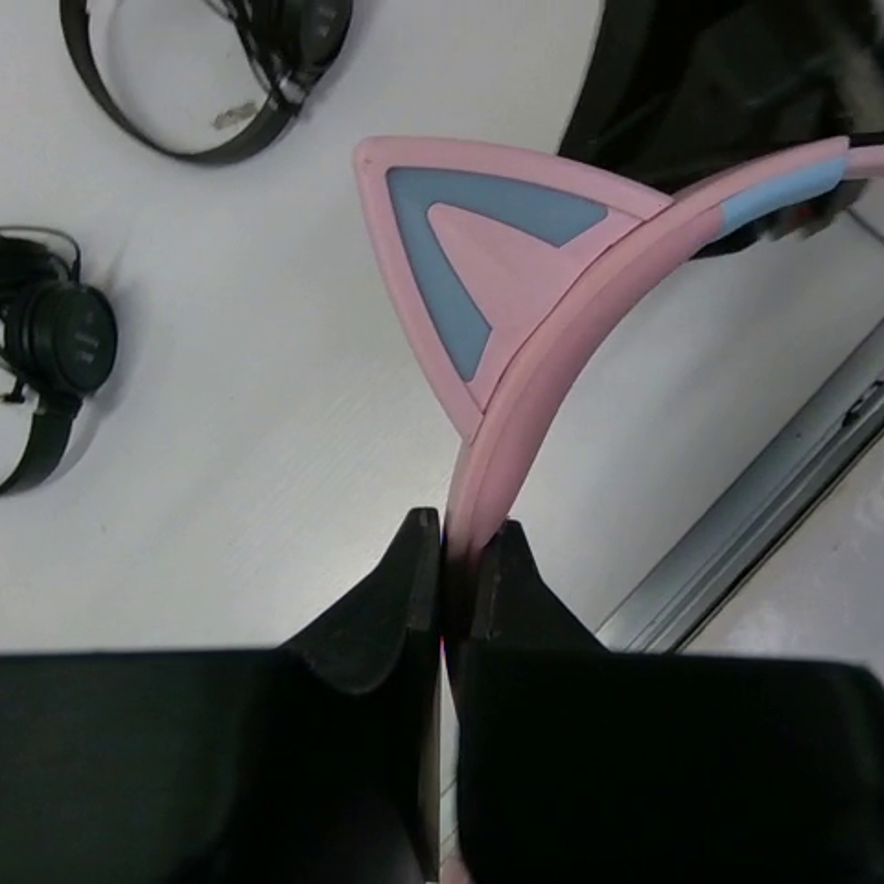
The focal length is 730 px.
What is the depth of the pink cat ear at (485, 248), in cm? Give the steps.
Physical size ≈ 3.7 cm
Endpoints: (361, 143), (553, 306)
Size in the image = √((553 − 361)² + (306 − 143)²) = 252 px
Distance = focal length × physical size ÷ size in the image = 730 × 3.7 ÷ 252 = 10.7 cm
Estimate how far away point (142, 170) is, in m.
0.46
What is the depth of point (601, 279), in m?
0.11
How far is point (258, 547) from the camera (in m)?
0.45
